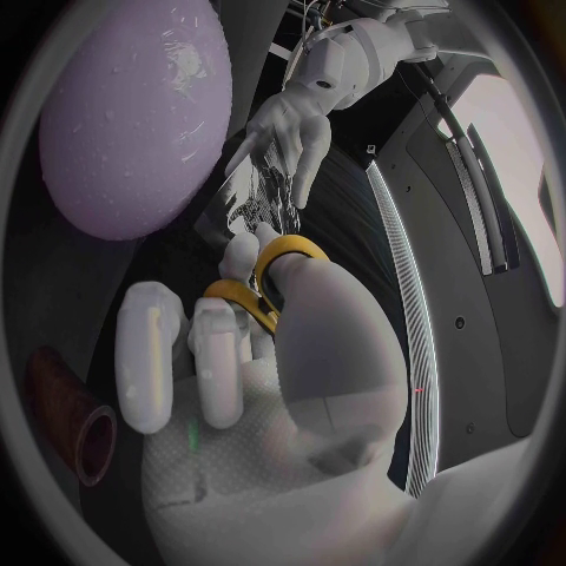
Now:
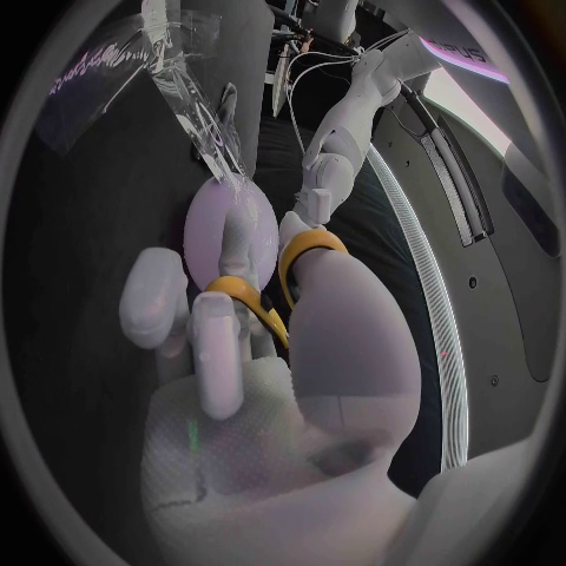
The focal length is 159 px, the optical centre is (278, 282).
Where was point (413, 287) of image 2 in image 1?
[396, 313]
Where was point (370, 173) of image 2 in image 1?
[367, 189]
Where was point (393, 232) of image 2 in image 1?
[382, 252]
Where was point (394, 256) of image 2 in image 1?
[381, 276]
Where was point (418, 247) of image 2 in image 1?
[405, 273]
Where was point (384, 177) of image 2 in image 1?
[381, 196]
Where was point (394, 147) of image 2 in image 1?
[396, 170]
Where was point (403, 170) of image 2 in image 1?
[402, 194]
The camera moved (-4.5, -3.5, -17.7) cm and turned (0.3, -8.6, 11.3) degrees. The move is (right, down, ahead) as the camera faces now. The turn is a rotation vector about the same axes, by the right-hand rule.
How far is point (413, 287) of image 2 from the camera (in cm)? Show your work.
Same point in image 1: (396, 313)
Lens distortion: too large to triangulate
Depth by eye ≈ 114.8 cm
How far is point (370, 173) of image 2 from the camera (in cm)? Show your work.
Same point in image 1: (367, 189)
Lens distortion: too large to triangulate
Depth by eye ≈ 186.1 cm
